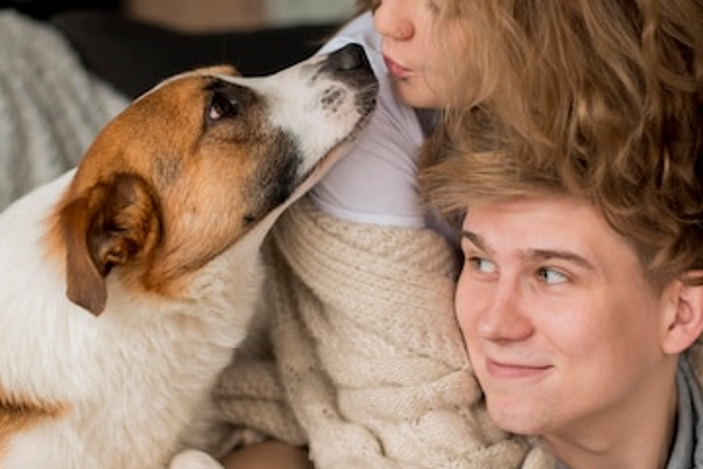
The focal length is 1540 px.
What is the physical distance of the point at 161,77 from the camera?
2.50 m

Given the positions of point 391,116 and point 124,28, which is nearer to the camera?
point 391,116

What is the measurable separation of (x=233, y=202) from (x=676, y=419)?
64cm

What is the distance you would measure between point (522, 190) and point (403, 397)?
0.27 metres

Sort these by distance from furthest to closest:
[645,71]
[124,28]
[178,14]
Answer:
1. [178,14]
2. [124,28]
3. [645,71]

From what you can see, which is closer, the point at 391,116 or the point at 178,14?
the point at 391,116

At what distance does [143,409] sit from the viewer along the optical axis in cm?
176

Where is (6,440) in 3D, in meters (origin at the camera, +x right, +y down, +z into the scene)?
(-0.38, 0.23, 1.69)

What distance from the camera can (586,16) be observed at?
63.7 inches

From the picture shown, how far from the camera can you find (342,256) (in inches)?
68.2

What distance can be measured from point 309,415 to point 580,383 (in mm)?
322

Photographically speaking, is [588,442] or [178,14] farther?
[178,14]

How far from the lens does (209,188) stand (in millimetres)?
1708

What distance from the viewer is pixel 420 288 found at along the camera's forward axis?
1742 millimetres

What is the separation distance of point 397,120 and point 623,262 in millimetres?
320

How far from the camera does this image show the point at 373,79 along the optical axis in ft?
5.68

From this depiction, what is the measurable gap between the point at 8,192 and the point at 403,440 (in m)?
0.98

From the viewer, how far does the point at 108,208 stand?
1669mm

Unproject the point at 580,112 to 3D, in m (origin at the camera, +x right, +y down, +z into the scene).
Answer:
(0.24, -0.13, 1.61)

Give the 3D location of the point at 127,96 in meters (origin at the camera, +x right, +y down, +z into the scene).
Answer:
(-0.37, -0.23, 2.56)

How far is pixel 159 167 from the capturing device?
1.70 meters

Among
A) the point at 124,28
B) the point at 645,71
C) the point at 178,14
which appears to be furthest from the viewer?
the point at 178,14

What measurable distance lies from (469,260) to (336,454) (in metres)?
0.27
